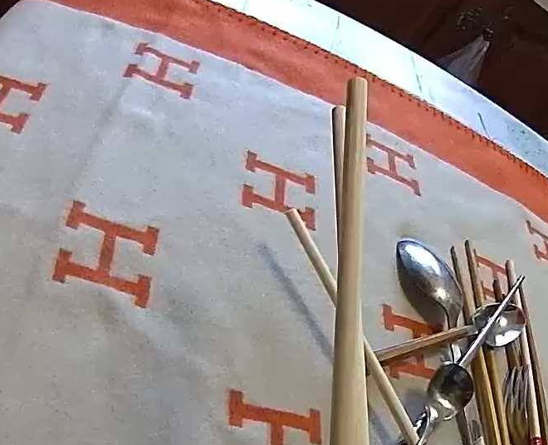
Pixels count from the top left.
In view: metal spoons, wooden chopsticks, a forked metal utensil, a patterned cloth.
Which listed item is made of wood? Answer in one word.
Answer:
Chopsticks
I want to know how far the cloth near (x=78, y=359) is from the spot at pixel (x=457, y=438). [centimeters] Tell me briefly.
Answer:
Straight line: 19.9 cm.
does the spot at pixel (x=23, y=100) exceed 10 cm in distance from the camera
Write 1 for yes and 0 for no.
Answer:
1
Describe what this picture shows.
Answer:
Wooden chopsticks and shiny metal spoons are gathered at the lower right on a pale cloth with an orange border and orange H-shaped designs.
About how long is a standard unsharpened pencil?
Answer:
A standard unsharpened pencil is about 19 centimetres long.
